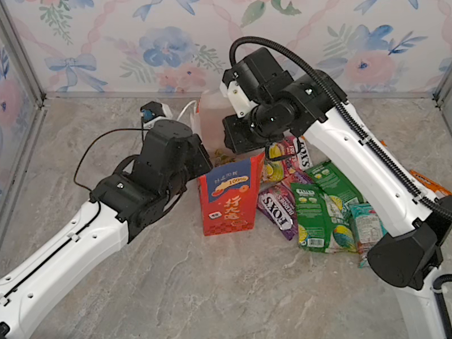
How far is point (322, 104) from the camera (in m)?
0.552
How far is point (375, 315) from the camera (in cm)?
84.7
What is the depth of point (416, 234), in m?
0.502
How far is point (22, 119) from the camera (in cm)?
120.8
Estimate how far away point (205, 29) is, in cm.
110.6
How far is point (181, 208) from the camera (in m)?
1.002
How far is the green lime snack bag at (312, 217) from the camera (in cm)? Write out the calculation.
Edges: (308, 182), (315, 252)
Actual size ≈ 16.3 cm
Size in pixels = √((315 − 308)² + (252 − 182)²) = 70 px
Focal length ≈ 420 px
Distance = focal length × actual size / size in pixels = 420 × 16.3 / 70 = 97.8 cm
